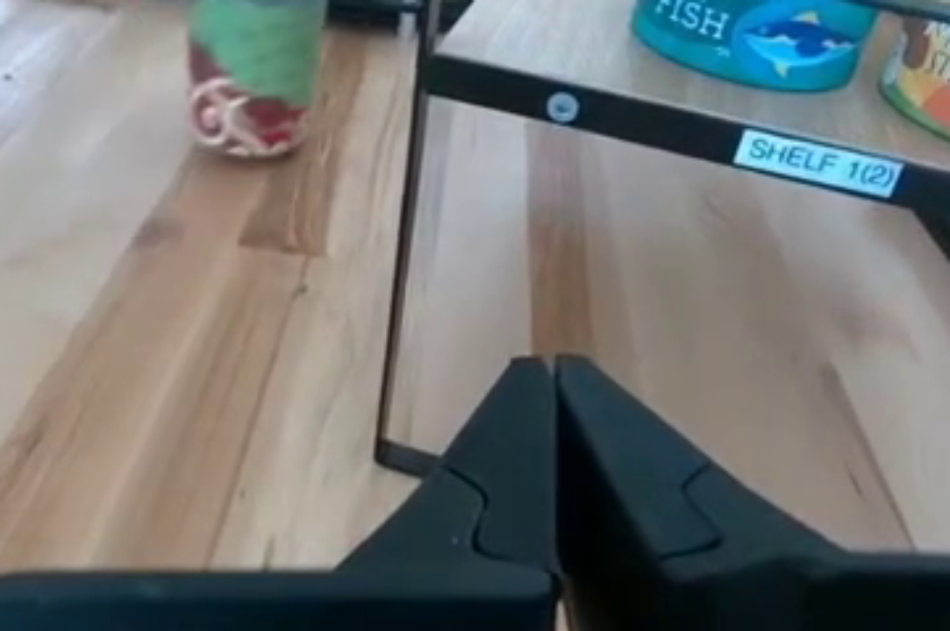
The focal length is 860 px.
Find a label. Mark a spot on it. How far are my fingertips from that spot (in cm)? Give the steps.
Where the fingertips would meet: at (544, 400), depth ~ 10.9 cm
Label: at (801, 159), depth ~ 19.7 cm
Forward = object depth - fingertip depth = 19.7 - 10.9 = 8.8 cm
Right of the fingertips ~ 6.7 cm
Down from the fingertips ~ -4.0 cm
Straight-line distance = sqrt(forward**2 + right**2 + down**2) = sqrt(8.8**2 + 6.7**2 + (-4.0)**2) = 11.8 cm
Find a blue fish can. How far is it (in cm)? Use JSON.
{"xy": [772, 38], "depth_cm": 20.8}
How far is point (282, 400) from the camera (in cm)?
30.7
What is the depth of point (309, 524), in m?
0.267
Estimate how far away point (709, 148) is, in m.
0.202
